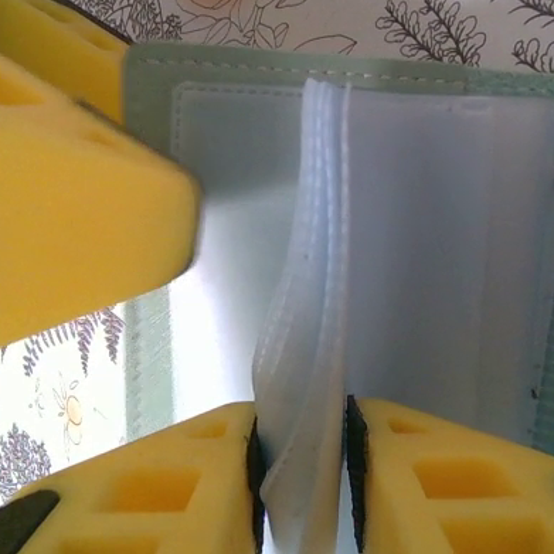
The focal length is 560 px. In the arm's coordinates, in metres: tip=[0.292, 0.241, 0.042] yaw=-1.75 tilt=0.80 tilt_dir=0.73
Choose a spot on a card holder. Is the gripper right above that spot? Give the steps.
Card holder: pixel (452, 230)
Going straight down, the gripper lands at: (307, 425)
Gap right in the picture ~ 0.016 m
Gap up in the picture ~ 0.032 m
Picture right, in the arm's axes = (cos(yaw), sin(yaw)) = (cos(-1.75), sin(-1.75)) = (-0.178, -0.984)
Picture up, in the arm's axes = (-sin(yaw), cos(yaw)) = (0.984, -0.178)
Move = gap right * picture right + gap up * picture up = 0.016 * (-0.178, -0.984) + 0.032 * (0.984, -0.178) = (0.029, -0.021) m
New position = tip + move = (0.292, 0.241) + (0.029, -0.021) = (0.321, 0.220) m
Length of the move = sqrt(0.029**2 + (-0.021)**2) = 0.036 m
Lined up (within 0.02 m)? 0.036 >= 0.02, so no
